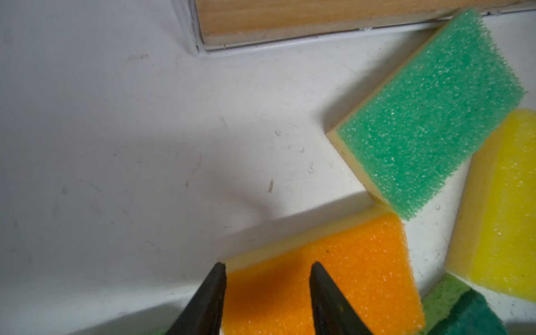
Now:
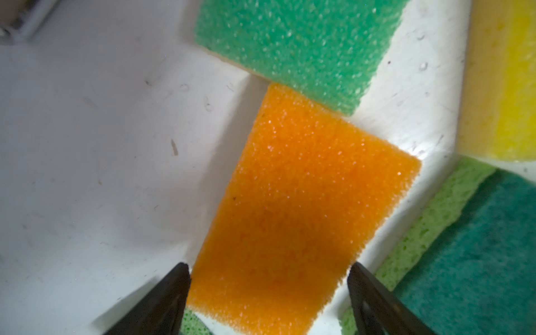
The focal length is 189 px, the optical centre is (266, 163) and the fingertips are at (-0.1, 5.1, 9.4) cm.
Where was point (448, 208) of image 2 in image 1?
[439, 307]
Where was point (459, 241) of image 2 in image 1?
[449, 333]
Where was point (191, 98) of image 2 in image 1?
[301, 158]
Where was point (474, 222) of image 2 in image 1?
[459, 321]
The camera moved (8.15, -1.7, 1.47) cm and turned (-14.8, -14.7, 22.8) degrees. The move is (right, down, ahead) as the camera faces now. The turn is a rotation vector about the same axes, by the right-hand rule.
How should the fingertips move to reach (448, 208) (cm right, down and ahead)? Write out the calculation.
Match in image 1: (439, 307)
Lens distortion: small
With the camera's turn undone = (439, 307) rotated by (14.8, 14.7, -22.8) degrees = (573, 178)
Disparity in x = 573 - 448 = 125 px
Pixels from centre = 573 - 266 = 307 px
Depth = (focal length · move right - pixels from centre · move ahead) / disparity = (189 · 8.15 - 307 · 1.47) / 125 = (1540.35 - 451.29) / 125 = 1089.06 / 125 = 8.7 cm
Right of the camera = (x - centre x) · depth / focal length = (448 - 266) · 8.7 / 189 = 8.4 cm
Down from the camera = (y - centre y) · depth / focal length = (208 - 163) · 8.7 / 189 = 2.1 cm
Offset = (right, down, depth) - fingertips = (8.4, 2.1, 8.7) - (-0.1, 5.1, 9.4) = (8.5, -3.0, -0.7) cm
Between the fingers? no
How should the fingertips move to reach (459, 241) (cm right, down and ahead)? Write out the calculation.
Match in image 1: (449, 333)
Lens distortion: small
With the camera's turn undone = (449, 333) rotated by (14.8, 14.7, -22.8) degrees = (592, 202)
Disparity in x = 592 - 459 = 133 px
Pixels from centre = 592 - 266 = 326 px
Depth = (focal length · move right - pixels from centre · move ahead) / disparity = (189 · 8.15 - 326 · 1.47) / 133 = (1540.35 - 479.22) / 133 = 1061.13 / 133 = 8.0 cm
Right of the camera ≈ 8.1 cm
Down from the camera ≈ 3.1 cm
Offset = (right, down, depth) - fingertips = (8.1, 3.1, 8.0) - (-0.1, 5.1, 9.4) = (8.2, -2.0, -1.4) cm
Between the fingers? no
